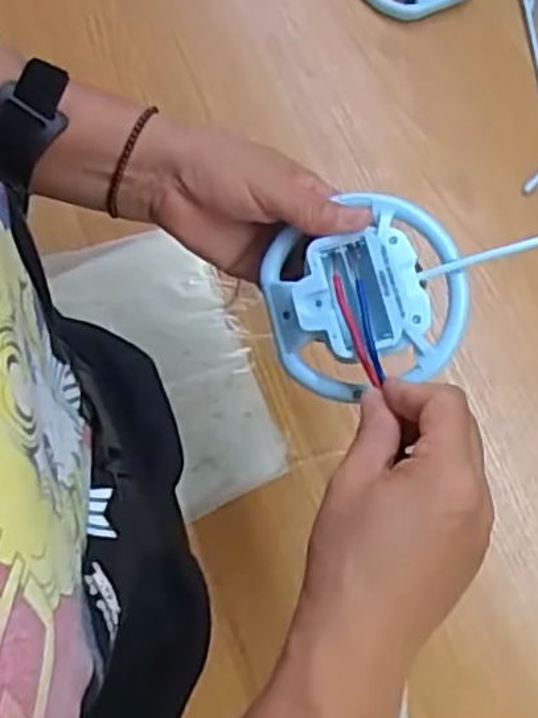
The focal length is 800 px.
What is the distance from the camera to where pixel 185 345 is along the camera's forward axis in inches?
22.21

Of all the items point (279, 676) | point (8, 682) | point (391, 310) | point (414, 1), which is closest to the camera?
point (8, 682)

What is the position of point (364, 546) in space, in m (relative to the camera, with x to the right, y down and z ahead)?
(0.037, 0.069, 0.309)

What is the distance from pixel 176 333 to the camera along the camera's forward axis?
56.4 cm

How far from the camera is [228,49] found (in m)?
0.631

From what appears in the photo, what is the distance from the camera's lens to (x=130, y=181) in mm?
408

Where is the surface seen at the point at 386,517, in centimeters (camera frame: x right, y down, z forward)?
(4.6, 5.9, 31.2)

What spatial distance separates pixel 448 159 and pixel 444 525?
36.8 cm

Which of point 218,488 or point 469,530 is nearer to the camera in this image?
point 469,530

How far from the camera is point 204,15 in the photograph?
2.132 ft

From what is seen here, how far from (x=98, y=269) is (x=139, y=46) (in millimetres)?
201

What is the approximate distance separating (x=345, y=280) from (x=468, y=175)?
9.88 inches

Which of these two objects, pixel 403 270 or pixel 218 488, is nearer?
pixel 403 270

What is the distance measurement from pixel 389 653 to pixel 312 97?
1.458 ft

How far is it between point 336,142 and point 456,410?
0.332 meters

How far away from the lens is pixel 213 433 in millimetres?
544

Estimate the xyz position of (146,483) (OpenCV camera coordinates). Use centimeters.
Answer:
(-5.5, 5.5, 38.1)

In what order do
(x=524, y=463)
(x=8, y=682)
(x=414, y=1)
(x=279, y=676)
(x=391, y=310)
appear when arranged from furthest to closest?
(x=414, y=1) → (x=524, y=463) → (x=391, y=310) → (x=279, y=676) → (x=8, y=682)

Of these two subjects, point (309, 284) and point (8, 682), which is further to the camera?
point (309, 284)

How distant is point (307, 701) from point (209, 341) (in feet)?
0.988

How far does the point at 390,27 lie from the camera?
24.93 inches

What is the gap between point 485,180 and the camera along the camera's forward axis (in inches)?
23.12

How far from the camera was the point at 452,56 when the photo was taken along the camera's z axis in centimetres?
61.9
